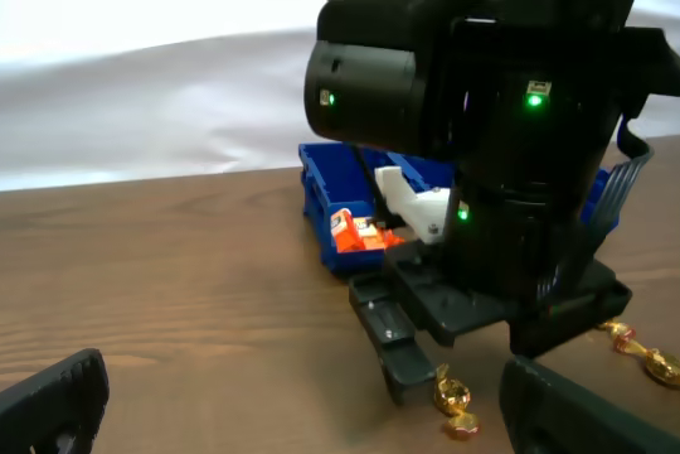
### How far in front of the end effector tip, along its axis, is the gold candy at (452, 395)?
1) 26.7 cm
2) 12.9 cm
2

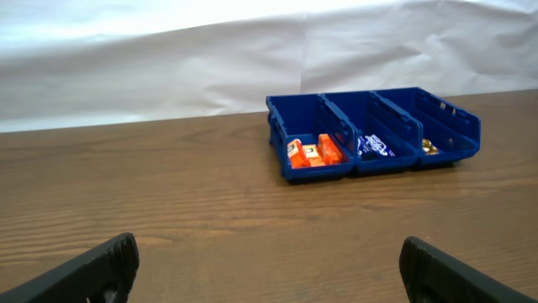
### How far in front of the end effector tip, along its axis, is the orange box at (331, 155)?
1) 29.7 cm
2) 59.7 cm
1

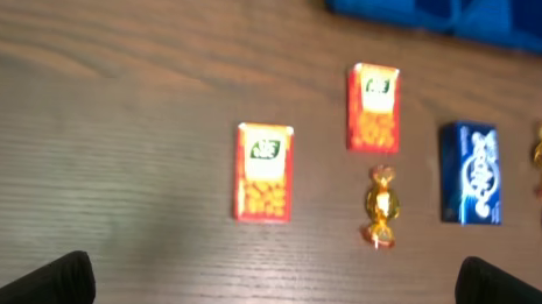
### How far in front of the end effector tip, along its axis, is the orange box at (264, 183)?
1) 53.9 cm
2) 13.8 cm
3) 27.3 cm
2

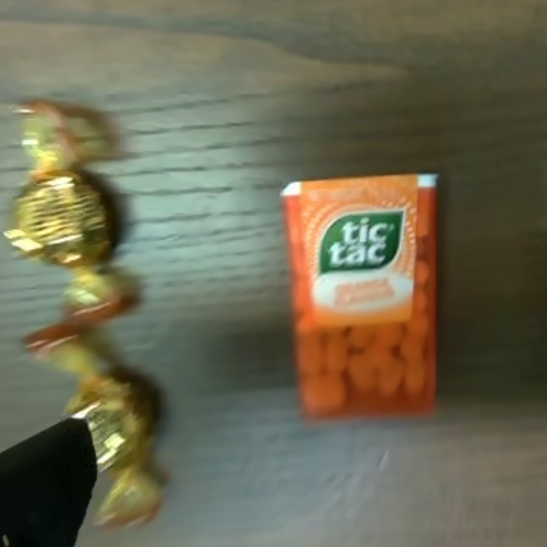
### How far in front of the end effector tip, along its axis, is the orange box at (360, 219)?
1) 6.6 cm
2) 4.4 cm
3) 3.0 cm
2

